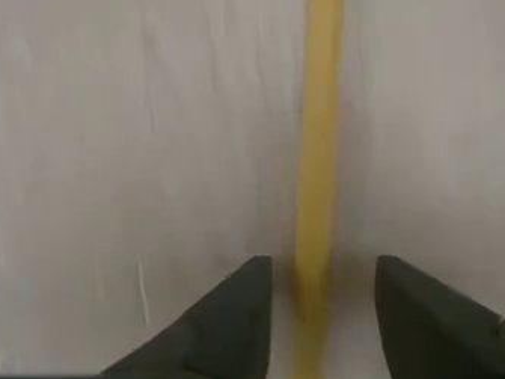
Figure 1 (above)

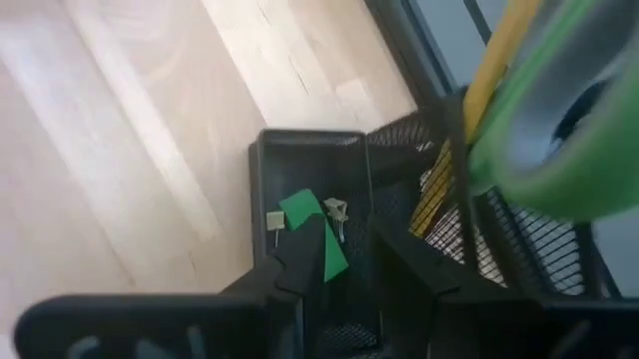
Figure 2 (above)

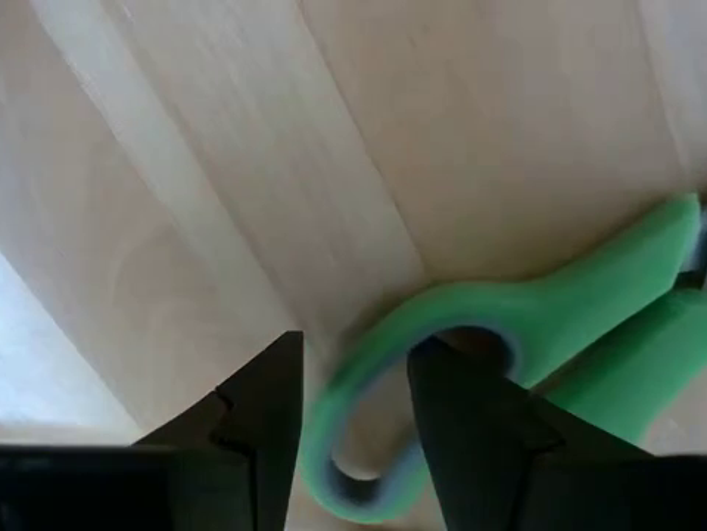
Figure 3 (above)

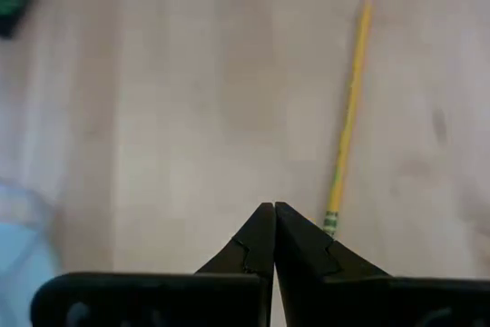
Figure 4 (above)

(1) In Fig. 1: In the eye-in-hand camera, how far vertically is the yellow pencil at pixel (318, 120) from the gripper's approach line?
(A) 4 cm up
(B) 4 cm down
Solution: (A) 4 cm up
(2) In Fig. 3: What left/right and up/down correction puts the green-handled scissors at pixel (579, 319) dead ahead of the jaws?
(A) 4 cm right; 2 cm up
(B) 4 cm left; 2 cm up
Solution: (A) 4 cm right; 2 cm up
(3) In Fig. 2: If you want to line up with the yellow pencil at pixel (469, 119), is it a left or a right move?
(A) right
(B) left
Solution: (A) right
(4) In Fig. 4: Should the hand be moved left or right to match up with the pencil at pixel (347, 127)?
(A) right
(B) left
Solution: (A) right
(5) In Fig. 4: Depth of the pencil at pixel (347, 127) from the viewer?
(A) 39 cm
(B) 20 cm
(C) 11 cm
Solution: (B) 20 cm
